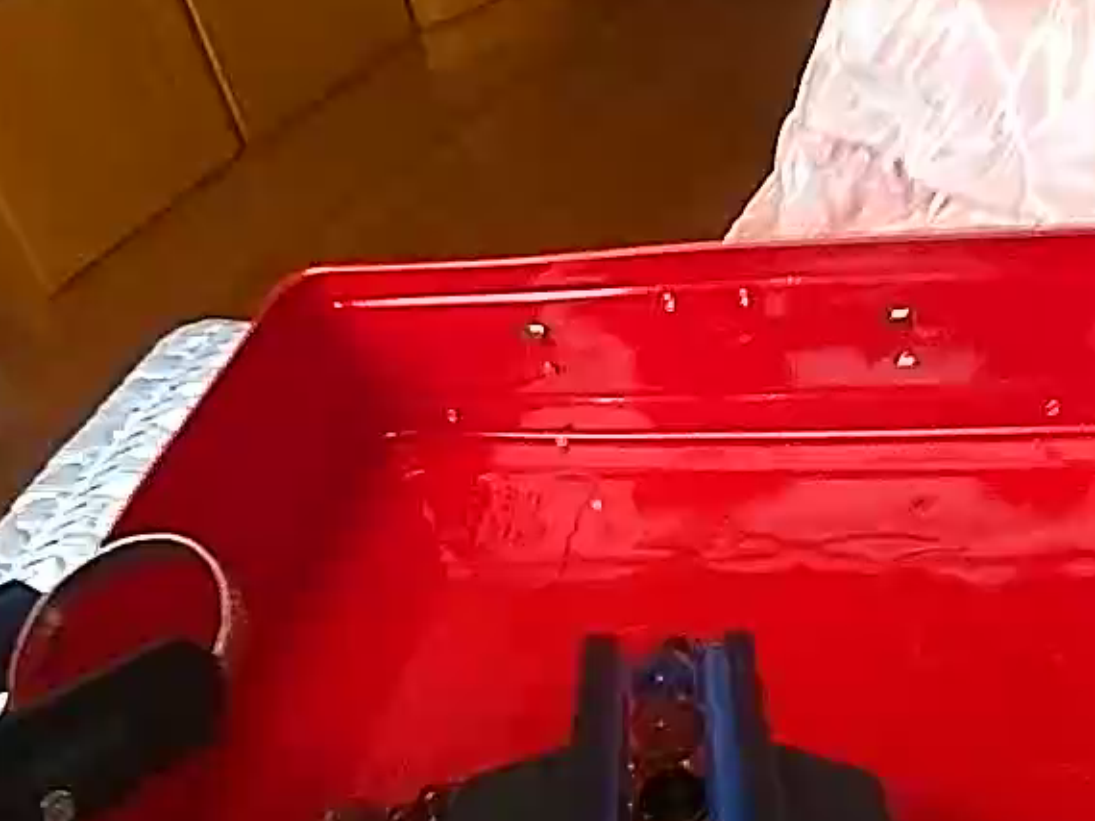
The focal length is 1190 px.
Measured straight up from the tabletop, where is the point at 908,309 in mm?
Its height is 45 millimetres.
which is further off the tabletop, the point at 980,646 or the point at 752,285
It's the point at 752,285.
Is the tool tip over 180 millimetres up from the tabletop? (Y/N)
N.
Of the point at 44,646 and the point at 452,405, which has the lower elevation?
It's the point at 452,405.
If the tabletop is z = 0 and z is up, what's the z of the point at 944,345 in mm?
It's 33 millimetres up.
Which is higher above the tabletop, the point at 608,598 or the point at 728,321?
The point at 728,321 is higher.
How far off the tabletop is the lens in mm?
It's 230 millimetres up.
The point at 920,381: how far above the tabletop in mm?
It's 22 millimetres up.
